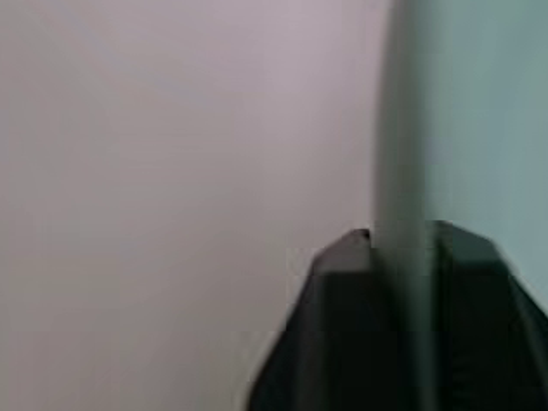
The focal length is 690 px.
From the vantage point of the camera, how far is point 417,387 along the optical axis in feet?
0.23

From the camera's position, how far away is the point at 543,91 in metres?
0.11

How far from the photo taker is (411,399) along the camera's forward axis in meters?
0.07

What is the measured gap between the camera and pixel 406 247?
0.08 meters

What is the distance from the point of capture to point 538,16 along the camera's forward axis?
113 millimetres

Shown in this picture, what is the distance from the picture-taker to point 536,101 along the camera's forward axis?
0.371 feet

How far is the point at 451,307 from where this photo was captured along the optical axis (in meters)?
0.07

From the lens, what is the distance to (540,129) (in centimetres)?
11.4
